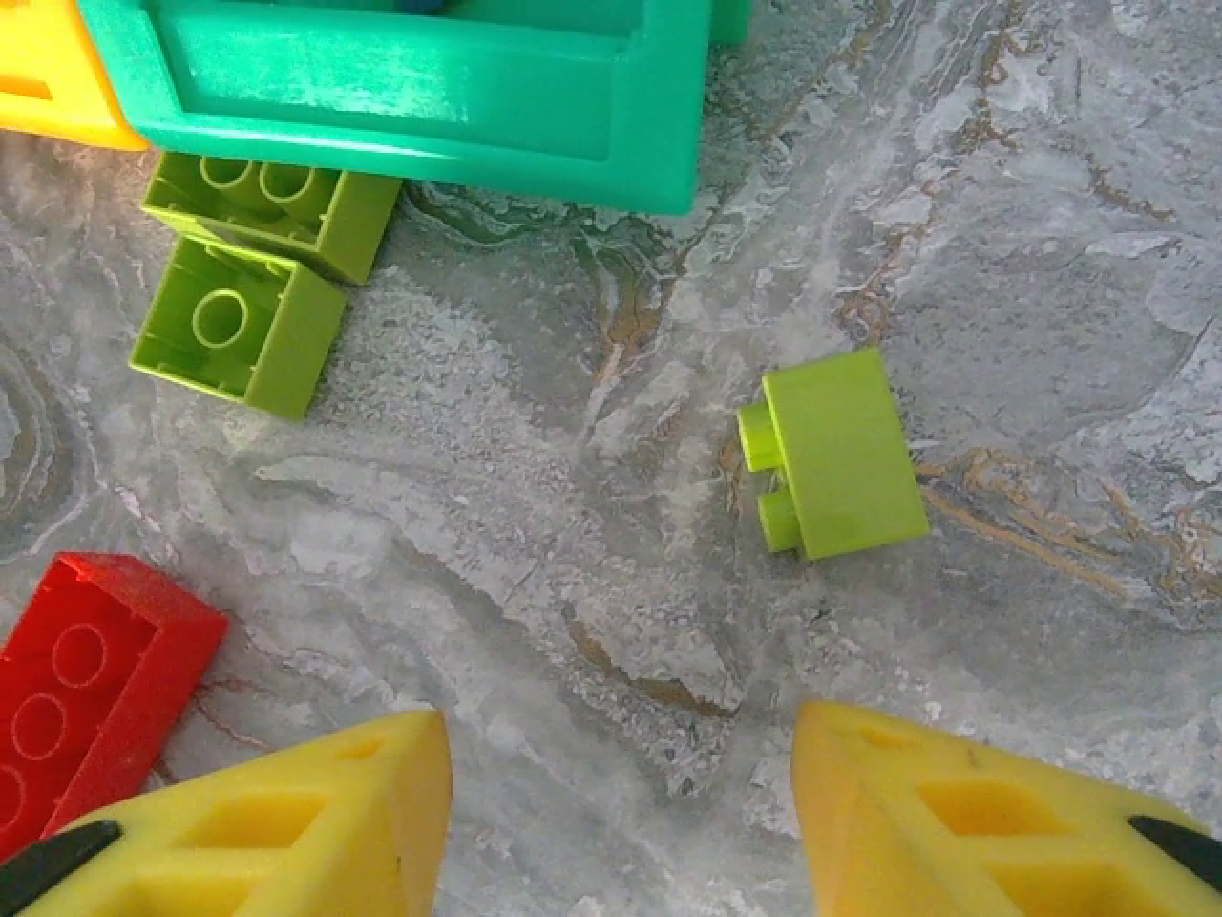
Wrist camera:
Q: Pushing the lime green lego near x=825, y=430 leftward: does that bring it nearer the image centre?
A: yes
Q: From the camera's view, does putting your hand on the right side of the lime green lego near x=825, y=430 and pushing move the lime green lego near x=825, y=430 toward the red lego near x=107, y=650?
A: yes
